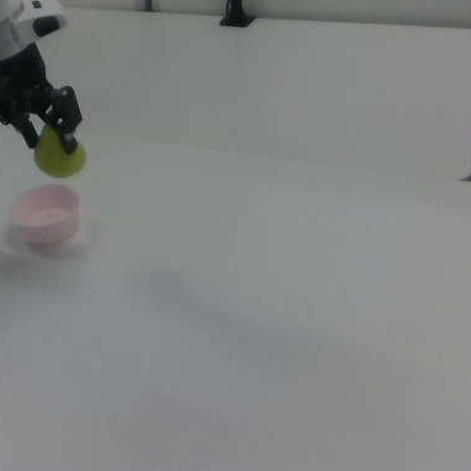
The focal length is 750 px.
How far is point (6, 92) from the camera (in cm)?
96.7
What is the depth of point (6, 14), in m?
0.899
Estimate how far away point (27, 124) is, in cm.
106.6
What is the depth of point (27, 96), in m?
0.995
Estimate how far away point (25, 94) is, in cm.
99.4
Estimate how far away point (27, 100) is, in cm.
98.8
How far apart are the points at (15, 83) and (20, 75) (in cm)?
1.2
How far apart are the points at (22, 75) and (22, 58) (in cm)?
2.3
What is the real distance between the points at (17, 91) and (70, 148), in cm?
12.1
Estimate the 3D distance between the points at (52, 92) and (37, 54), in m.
0.052
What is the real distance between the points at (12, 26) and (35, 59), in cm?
6.3
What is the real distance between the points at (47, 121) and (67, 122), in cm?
3.0
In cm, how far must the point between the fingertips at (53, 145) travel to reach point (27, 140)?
3.8
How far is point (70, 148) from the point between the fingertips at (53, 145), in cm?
4.0
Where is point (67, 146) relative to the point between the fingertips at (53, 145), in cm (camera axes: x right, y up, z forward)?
2.2, -0.3, -3.4
